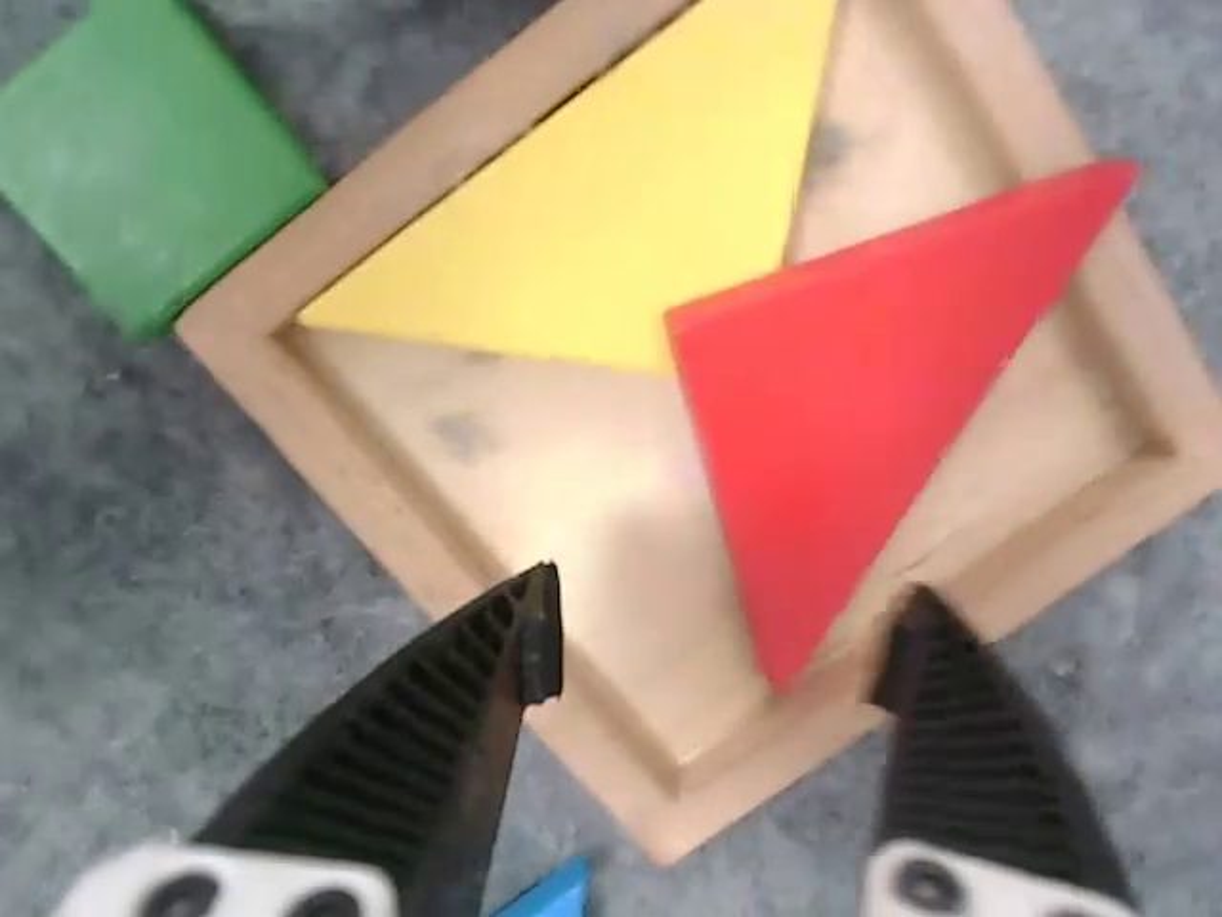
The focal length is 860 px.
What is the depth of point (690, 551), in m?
0.147
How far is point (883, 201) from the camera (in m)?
0.136
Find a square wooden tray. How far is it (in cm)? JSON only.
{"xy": [384, 488], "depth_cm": 13.3}
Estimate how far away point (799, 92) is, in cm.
12.4
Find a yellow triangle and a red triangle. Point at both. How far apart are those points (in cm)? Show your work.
Yellow triangle: at (611, 191), depth ≈ 12.5 cm
Red triangle: at (879, 383), depth ≈ 13.3 cm
Difference in the image plane ≈ 4.9 cm
Depth difference = 13.3 - 12.5 = 0.8 cm
Distance = √(difference in the image plane² + depth difference²) = √(4.9² + 0.8²) = 5.0 cm
